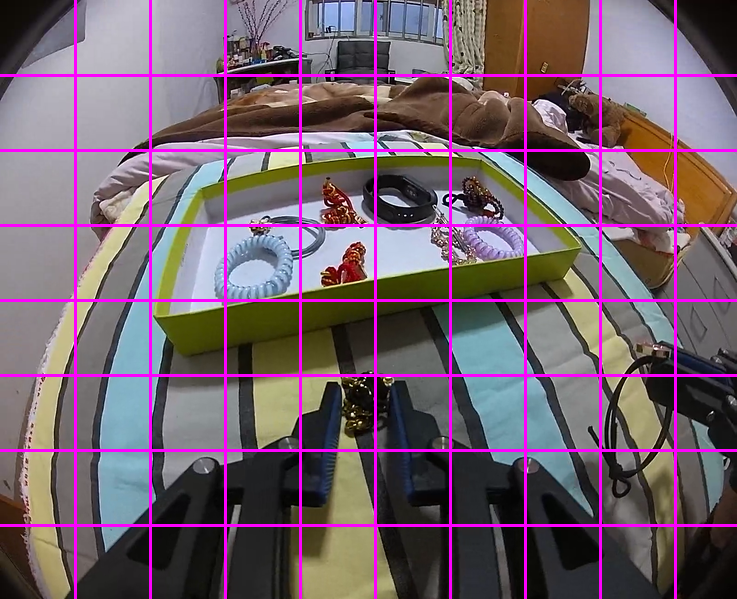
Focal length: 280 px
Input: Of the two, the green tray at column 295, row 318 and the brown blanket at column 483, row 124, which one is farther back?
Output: brown blanket
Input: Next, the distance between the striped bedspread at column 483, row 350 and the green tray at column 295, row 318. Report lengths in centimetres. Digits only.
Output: 10.1
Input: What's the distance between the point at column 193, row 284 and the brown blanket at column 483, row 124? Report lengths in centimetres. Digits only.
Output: 64.1
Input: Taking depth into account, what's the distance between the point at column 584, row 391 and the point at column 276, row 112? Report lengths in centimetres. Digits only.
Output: 77.7
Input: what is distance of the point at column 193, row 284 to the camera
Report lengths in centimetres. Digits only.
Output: 16.7
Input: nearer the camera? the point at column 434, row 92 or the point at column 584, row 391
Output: point at column 584, row 391
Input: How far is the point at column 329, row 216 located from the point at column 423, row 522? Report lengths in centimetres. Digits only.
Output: 20.0
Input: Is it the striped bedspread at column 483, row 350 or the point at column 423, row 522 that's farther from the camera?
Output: striped bedspread at column 483, row 350
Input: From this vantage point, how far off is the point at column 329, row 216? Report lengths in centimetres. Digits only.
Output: 20.1
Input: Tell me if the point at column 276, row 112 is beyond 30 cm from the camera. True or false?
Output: true
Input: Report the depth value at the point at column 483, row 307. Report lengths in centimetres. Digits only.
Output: 16.4
